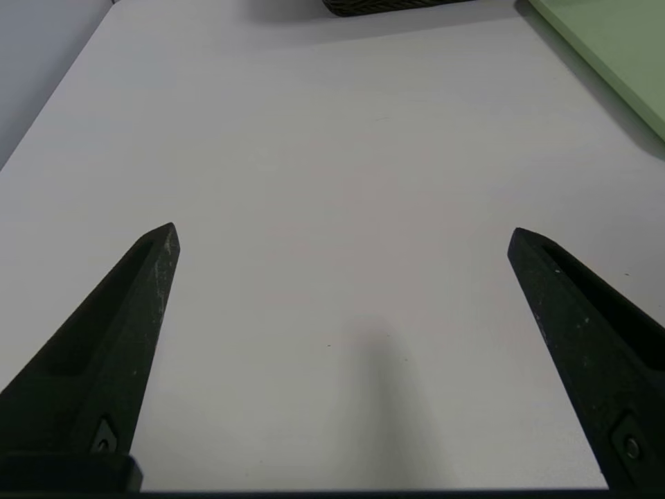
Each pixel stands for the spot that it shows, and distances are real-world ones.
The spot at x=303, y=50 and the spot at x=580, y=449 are 35.2cm apart.
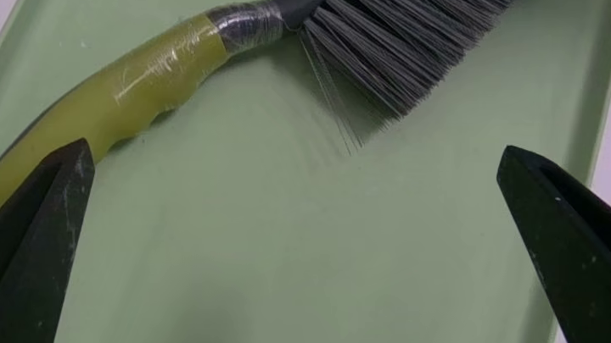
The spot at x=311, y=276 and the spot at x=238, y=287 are 3.2cm apart.
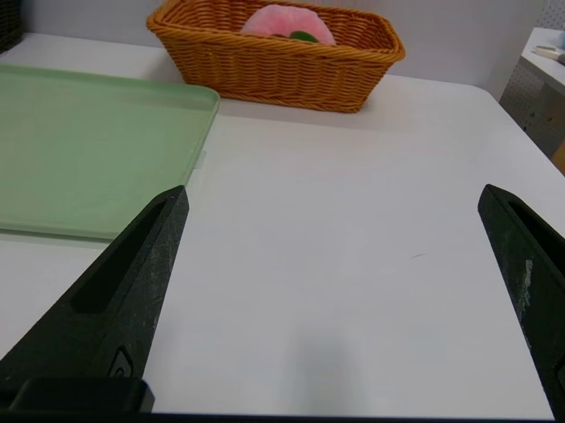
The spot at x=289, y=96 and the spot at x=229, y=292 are 29.0cm apart.
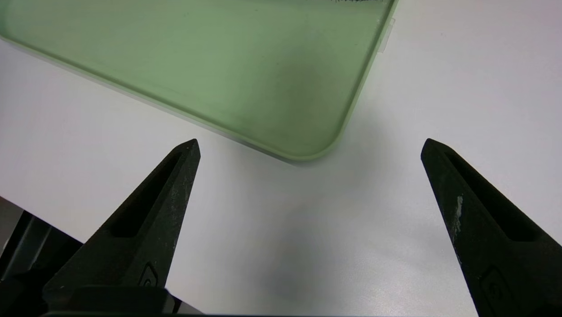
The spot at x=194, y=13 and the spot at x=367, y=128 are 19.1cm apart.
